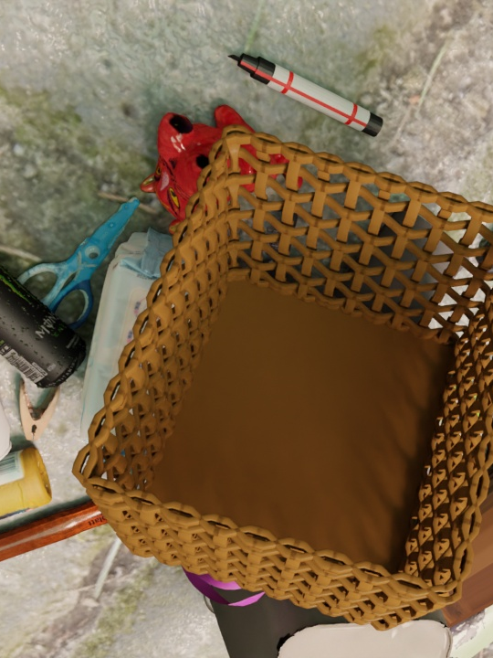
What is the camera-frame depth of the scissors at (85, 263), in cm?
70.7
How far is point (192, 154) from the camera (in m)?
0.661
